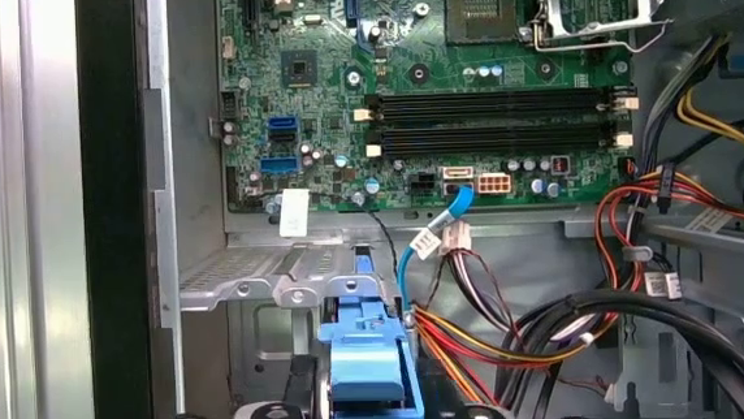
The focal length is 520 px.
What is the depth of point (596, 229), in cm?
29.0
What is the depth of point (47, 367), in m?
0.341
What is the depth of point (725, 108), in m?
0.308
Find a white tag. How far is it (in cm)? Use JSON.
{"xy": [295, 198], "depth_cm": 25.6}
